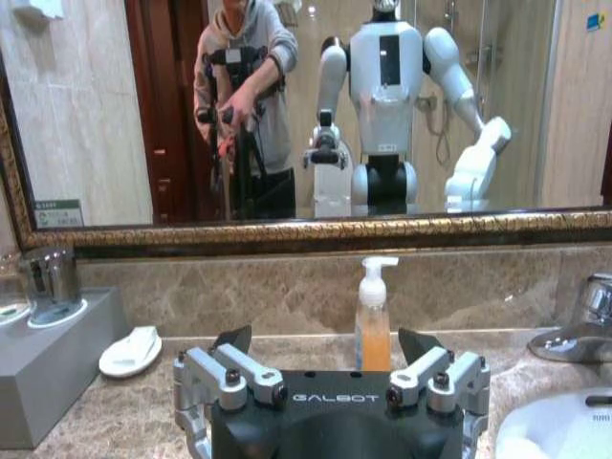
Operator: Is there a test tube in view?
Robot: no
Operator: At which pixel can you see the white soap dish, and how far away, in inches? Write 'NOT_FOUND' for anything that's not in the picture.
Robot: (131,351), 17.7 inches
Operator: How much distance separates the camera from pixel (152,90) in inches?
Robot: It's about 56.6 inches away.
